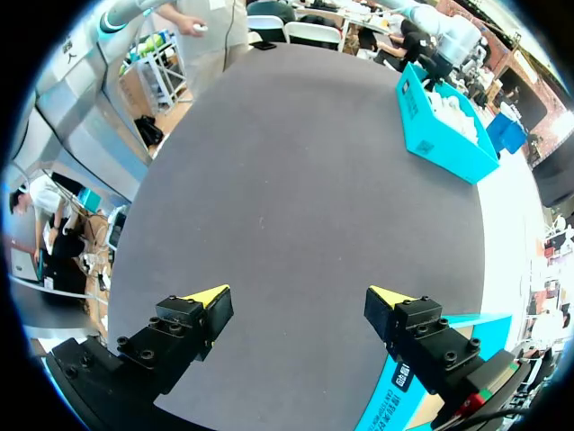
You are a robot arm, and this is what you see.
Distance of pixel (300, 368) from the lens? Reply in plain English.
Along the camera's viewing axis, pixel (300, 368) is 10.1 in out.
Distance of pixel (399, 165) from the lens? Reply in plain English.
Along the camera's viewing axis, pixel (399, 165) is 15.6 in out.
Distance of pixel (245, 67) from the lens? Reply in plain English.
Along the camera's viewing axis, pixel (245, 67) is 21.4 in out.
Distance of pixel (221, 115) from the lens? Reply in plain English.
Along the camera's viewing axis, pixel (221, 115) is 17.5 in out.
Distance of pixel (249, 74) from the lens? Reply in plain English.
Along the camera's viewing axis, pixel (249, 74) is 20.6 in out.
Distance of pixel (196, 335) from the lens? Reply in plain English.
Along the camera's viewing axis, pixel (196, 335) is 2.5 in out.
